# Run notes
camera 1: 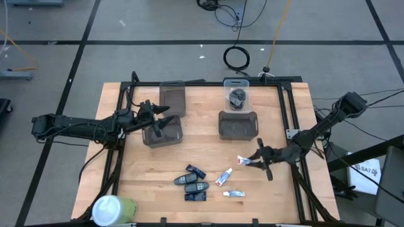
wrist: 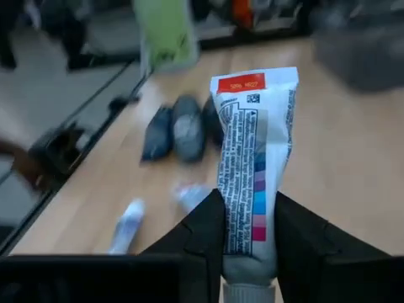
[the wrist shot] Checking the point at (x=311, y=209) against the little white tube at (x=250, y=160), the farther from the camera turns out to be the point at (x=311, y=209).
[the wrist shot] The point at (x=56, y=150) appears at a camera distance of 343 mm.
